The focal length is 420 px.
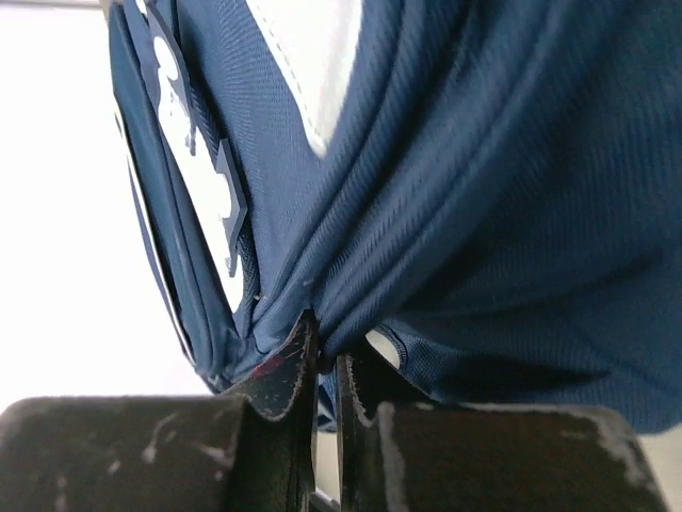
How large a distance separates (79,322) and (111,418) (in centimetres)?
70.5

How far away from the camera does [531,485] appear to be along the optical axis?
0.030m

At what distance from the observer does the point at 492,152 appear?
7.8cm

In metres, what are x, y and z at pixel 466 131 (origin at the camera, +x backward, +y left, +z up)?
(-0.078, -0.024, 0.024)

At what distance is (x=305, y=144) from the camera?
128mm

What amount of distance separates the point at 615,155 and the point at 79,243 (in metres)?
0.708

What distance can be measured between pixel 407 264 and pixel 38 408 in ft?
0.242

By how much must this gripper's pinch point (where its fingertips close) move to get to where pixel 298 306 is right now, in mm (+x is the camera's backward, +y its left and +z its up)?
(14, 10, 5)

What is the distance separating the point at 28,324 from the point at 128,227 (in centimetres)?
19.4

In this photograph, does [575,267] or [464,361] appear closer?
[575,267]

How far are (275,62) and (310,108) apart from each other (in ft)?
0.081

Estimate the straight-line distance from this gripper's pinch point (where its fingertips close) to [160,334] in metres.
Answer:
0.620

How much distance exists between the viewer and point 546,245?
0.089 m

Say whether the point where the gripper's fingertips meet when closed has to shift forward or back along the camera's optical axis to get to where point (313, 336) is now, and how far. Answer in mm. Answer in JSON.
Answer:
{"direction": "back", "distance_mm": 34}

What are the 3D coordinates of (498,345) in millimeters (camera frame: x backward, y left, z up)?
(-108, -41, -22)

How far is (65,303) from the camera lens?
614mm

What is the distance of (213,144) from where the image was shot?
196 millimetres

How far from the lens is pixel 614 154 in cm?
7.6

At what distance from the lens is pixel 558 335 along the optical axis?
0.327 feet

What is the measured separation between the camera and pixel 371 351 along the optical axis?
10.3cm

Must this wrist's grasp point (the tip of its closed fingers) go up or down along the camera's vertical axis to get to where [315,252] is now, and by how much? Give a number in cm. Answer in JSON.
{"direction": "up", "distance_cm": 2.2}

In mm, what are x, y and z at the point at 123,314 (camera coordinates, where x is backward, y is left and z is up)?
(-656, 344, -86)

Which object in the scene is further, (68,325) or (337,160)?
(68,325)

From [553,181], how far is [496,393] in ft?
0.204

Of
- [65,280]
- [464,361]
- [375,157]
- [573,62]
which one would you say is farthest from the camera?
[65,280]

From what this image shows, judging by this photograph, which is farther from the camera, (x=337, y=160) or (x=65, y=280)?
(x=65, y=280)

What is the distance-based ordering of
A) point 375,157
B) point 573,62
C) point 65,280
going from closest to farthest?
point 573,62 → point 375,157 → point 65,280
